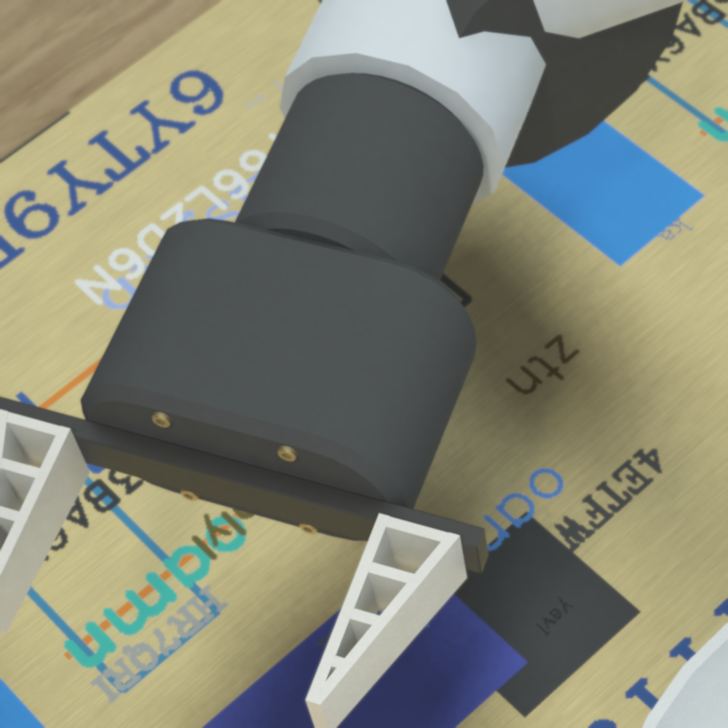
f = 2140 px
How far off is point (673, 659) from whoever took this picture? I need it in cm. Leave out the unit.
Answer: 62.1
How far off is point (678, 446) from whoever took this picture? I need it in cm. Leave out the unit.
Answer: 65.9
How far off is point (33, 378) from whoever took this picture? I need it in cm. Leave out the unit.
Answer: 69.5
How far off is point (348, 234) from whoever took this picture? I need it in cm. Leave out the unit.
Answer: 54.8
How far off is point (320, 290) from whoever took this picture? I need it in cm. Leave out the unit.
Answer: 54.0
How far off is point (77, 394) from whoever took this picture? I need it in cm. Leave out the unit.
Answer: 69.0
